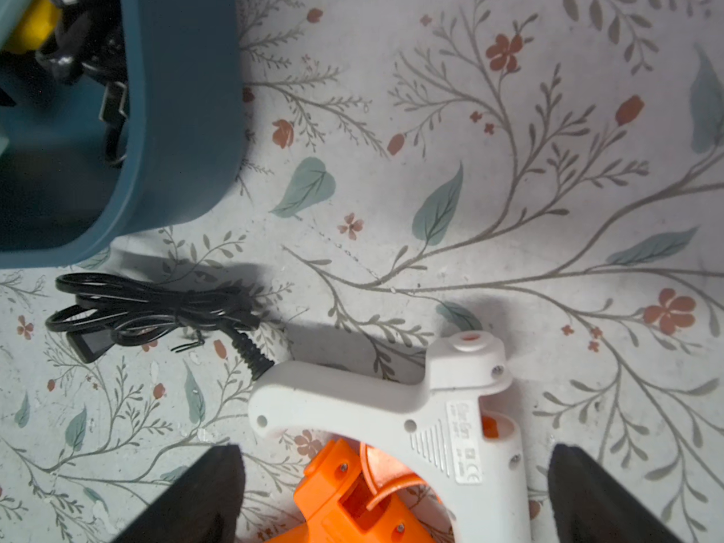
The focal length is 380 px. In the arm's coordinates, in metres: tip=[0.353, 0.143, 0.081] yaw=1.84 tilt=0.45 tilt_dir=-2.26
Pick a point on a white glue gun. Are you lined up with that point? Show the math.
White glue gun: pixel (458, 443)
Spot straight below the gripper: (433, 384)
Gap right in the picture ≈ 0.009 m
Gap up in the picture ≈ -0.020 m
Picture right, in the arm's axes = (cos(yaw), sin(yaw)) = (cos(1.84), sin(1.84)) = (-0.266, 0.964)
Picture up, in the arm's axes = (-sin(yaw), cos(yaw)) = (-0.964, -0.266)
Move = gap right * picture right + gap up * picture up = 0.009 * (-0.266, 0.964) + (-0.020) * (-0.964, -0.266) = (0.017, 0.014) m
Goal = tip + move = (0.353, 0.143) + (0.017, 0.014) = (0.370, 0.157) m
Length of the move = sqrt(0.017^2 + 0.014^2) = 0.022 m
Lined up (within 0.02 m)? 0.022 >= 0.02, so no
